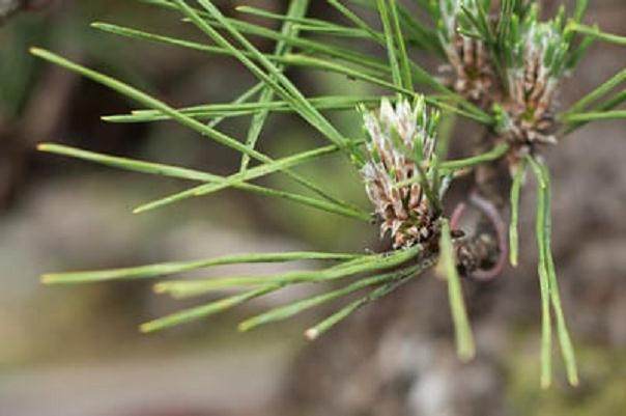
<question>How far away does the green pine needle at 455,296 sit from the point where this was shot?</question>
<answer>Approx. 311 millimeters</answer>
